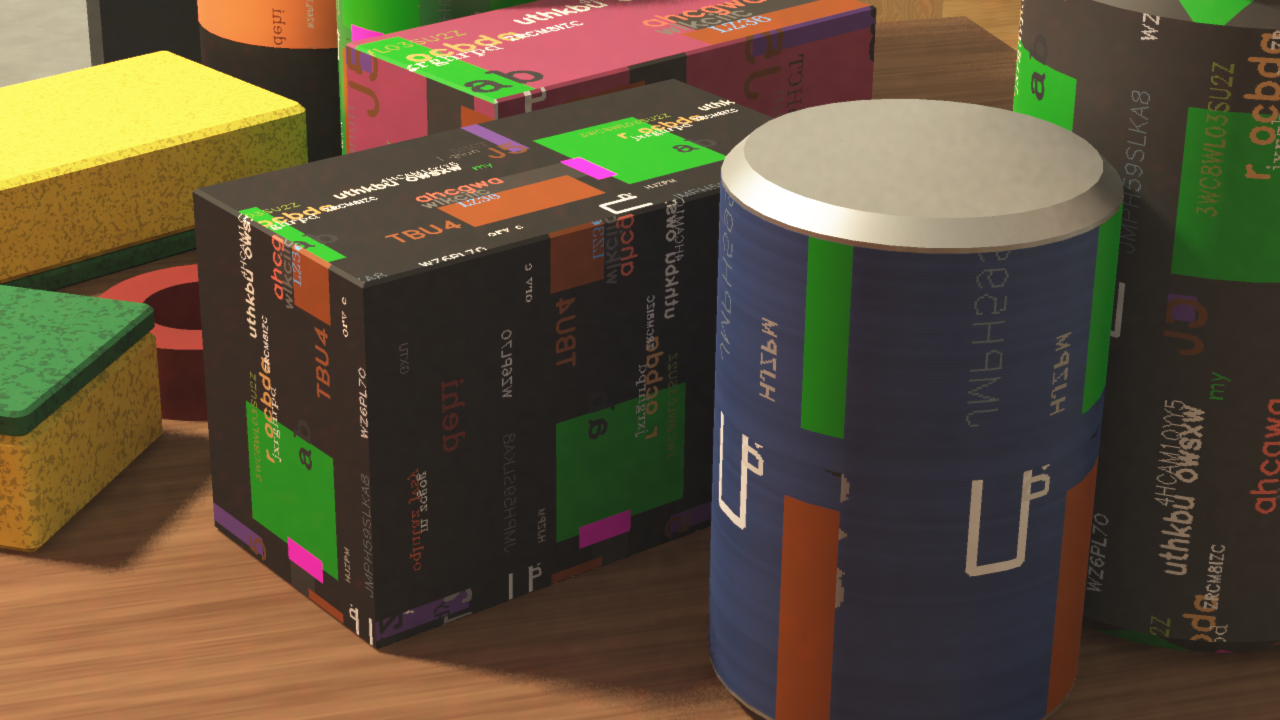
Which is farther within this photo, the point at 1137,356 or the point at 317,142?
the point at 317,142

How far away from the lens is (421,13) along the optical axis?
65.7 centimetres

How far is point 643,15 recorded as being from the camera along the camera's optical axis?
0.655 meters

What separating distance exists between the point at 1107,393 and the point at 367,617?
0.511 ft

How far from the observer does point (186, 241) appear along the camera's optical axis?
69.9cm

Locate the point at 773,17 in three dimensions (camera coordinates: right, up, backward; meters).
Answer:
(0.036, 0.091, -0.654)

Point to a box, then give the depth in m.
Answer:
(469, 354), 0.491 m

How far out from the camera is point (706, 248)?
52.3 cm

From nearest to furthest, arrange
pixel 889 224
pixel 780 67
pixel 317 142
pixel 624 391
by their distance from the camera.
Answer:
pixel 889 224, pixel 624 391, pixel 780 67, pixel 317 142

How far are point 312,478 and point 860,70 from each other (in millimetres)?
233

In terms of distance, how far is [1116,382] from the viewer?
48.4 cm

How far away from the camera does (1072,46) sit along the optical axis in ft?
1.540

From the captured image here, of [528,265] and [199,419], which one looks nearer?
[528,265]

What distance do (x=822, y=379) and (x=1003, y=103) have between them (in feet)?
1.372

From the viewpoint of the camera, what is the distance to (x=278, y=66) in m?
0.751

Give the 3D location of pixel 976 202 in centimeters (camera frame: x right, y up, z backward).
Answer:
(5.9, 2.8, -43.0)

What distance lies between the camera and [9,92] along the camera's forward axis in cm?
72.1
